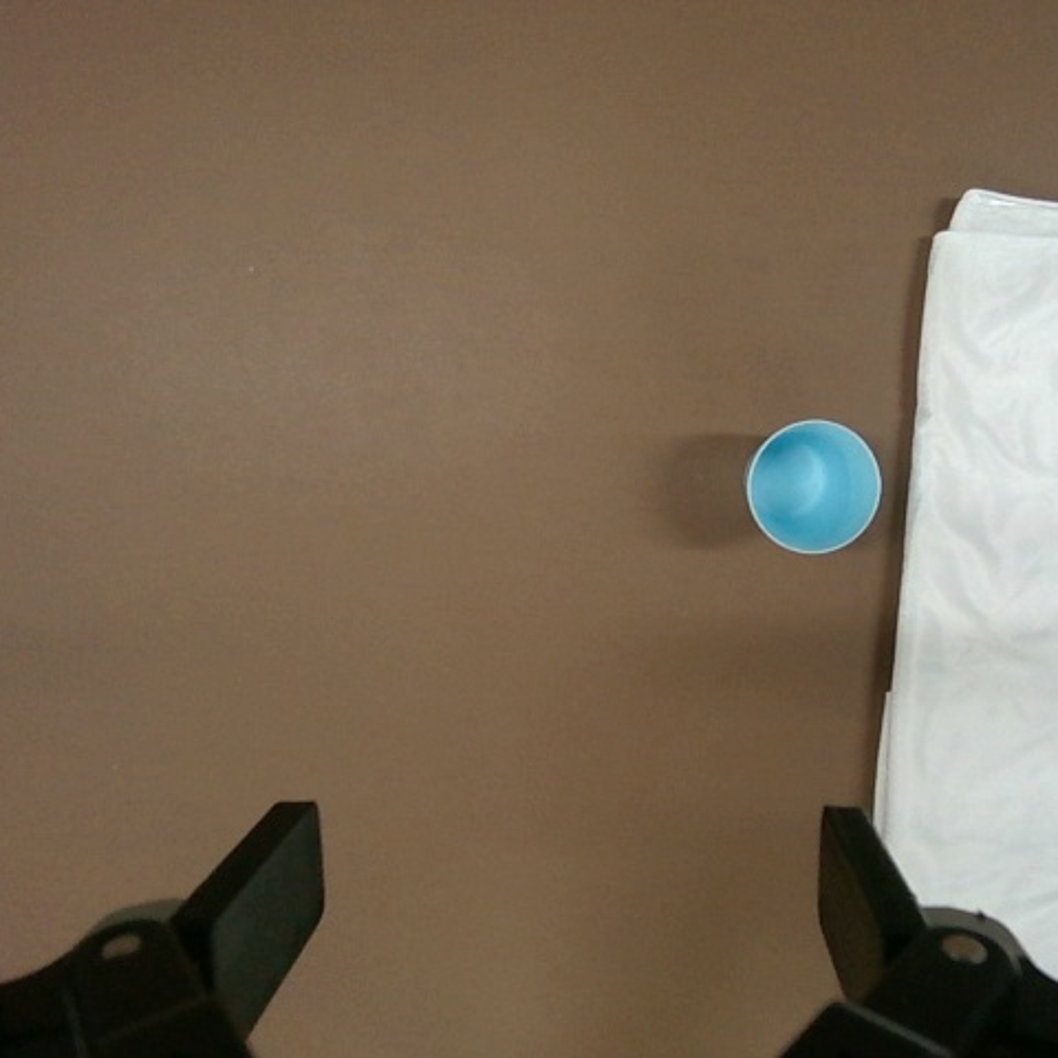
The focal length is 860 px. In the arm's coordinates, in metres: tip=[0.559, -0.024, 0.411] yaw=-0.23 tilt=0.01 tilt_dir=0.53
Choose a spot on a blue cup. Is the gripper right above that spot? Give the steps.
Blue cup: at (810, 479)
Spot straight below the gripper: (606, 580)
Gap right in the image ≈ 0.134 m
Gap up in the image ≈ 0.066 m
Image right, in the arm's axes = (cos(yaw), sin(yaw)) = (cos(-0.23), sin(-0.23)) = (0.974, -0.228)
Image up, in the arm's axes = (-sin(yaw), cos(yaw)) = (0.228, 0.974)
Move = gap right · image right + gap up · image up = 0.134 · (0.974, -0.228) + 0.066 · (0.228, 0.974) = (0.146, 0.034) m
New position = tip + move = (0.559, -0.024) + (0.146, 0.034) = (0.705, 0.010) m
Length of the move = √(0.146² + 0.034²) = 0.150 m
Lined up (within 0.02 m)? 0.150 ≥ 0.02, so no
